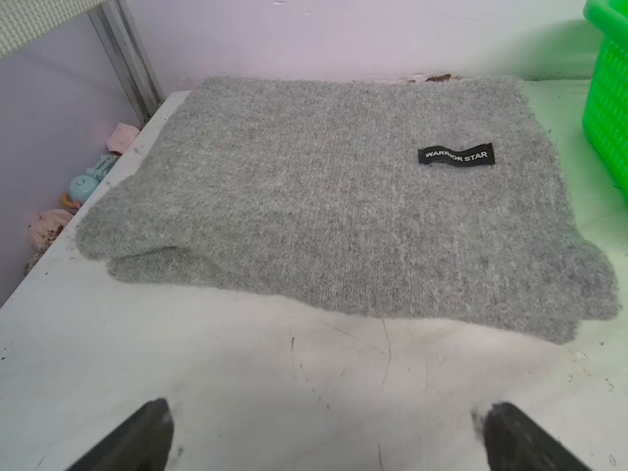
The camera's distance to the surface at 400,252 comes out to 17 cm.
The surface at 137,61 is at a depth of 39 cm.
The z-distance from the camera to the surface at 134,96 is 39 cm.
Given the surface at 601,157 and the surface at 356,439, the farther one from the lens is the surface at 601,157.
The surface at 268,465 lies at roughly 15 cm from the camera.
